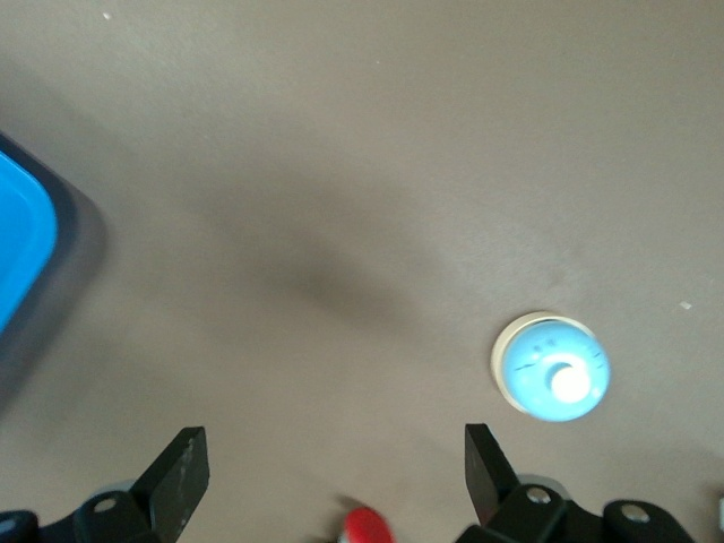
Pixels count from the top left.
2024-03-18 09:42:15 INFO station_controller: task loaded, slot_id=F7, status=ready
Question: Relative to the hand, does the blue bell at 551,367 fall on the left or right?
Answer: right

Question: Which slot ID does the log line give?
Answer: The log line gives the slot ID as F7.

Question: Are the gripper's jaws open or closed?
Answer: Open, spread apart

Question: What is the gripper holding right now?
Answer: The gripper isn't holding anything.

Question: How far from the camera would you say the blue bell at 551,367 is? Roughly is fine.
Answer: 240 mm

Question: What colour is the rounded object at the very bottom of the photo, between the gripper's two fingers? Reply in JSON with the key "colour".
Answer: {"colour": "red"}

